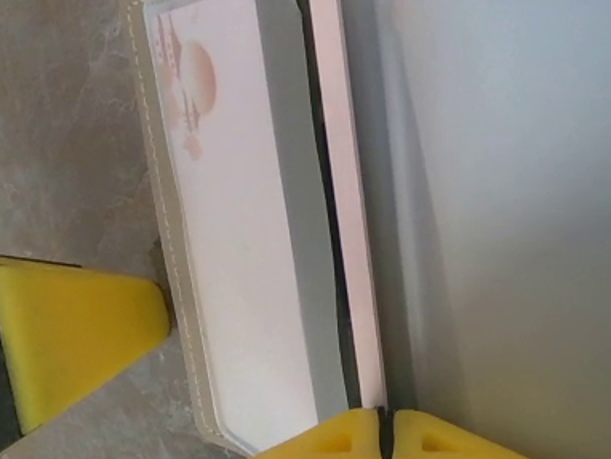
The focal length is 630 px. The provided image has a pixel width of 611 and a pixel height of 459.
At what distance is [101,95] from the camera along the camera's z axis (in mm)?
178

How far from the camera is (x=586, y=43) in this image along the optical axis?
63mm

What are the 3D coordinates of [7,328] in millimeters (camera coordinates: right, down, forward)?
(-61, 20, 138)

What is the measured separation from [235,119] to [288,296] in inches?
1.23

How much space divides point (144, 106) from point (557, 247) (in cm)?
10.9

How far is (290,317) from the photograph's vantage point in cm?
10.9

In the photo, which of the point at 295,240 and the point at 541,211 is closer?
the point at 541,211

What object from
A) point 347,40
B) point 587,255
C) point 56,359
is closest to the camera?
point 587,255

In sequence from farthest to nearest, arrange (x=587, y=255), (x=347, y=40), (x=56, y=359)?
(x=56, y=359)
(x=347, y=40)
(x=587, y=255)

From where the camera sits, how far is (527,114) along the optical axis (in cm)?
7.1

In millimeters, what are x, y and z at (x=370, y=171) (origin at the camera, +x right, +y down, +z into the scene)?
(10, -9, 94)

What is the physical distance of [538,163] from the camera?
0.072 meters

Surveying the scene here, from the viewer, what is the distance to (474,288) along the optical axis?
0.277ft

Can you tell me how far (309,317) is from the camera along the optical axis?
10.5cm

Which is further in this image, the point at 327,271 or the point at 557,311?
the point at 327,271

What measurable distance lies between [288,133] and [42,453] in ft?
1.101

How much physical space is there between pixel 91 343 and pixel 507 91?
113mm

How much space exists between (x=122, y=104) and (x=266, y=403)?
0.088m

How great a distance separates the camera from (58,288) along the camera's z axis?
14.5 cm

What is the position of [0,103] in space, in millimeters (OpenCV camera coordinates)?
(-120, -50, 264)

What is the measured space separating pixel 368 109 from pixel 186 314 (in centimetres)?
7.6

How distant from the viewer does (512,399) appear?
0.084 m
